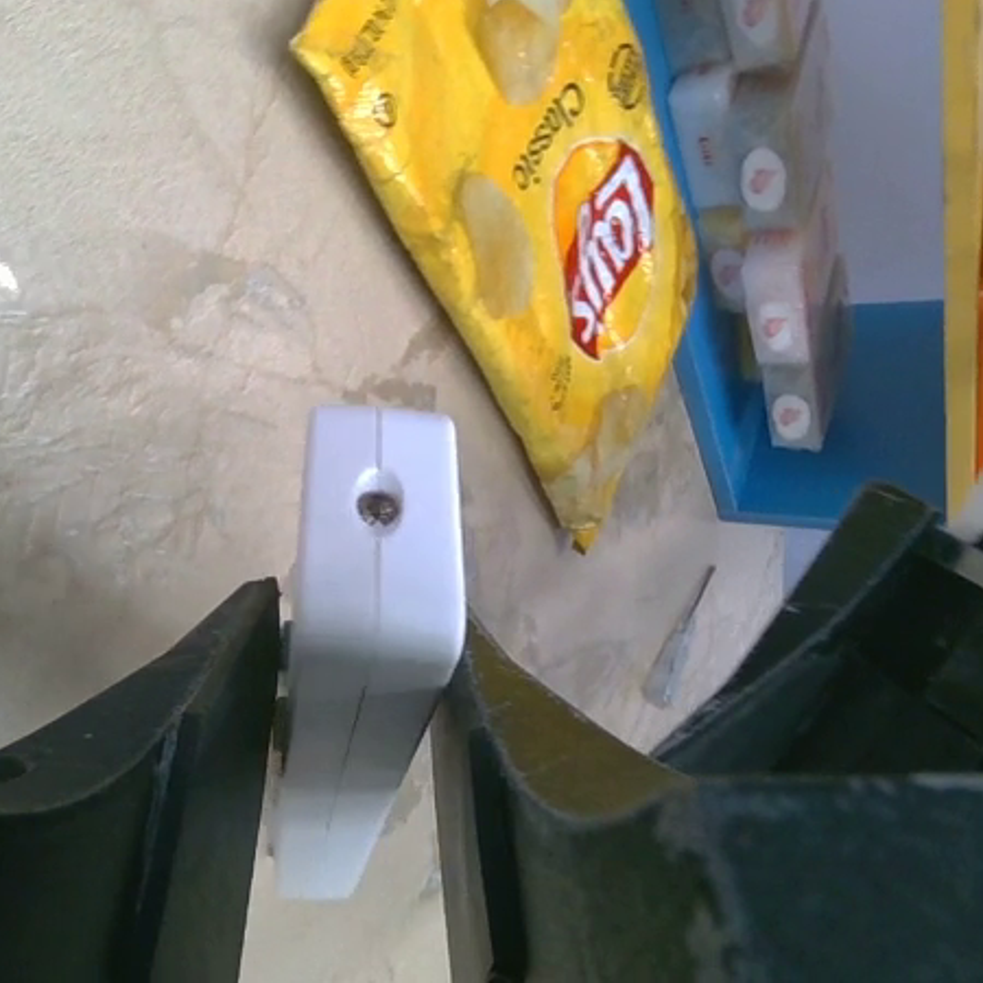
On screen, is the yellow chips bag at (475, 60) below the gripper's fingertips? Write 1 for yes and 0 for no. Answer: 0
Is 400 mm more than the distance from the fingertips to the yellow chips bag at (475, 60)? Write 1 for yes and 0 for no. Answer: 1
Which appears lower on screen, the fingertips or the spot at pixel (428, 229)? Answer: the fingertips
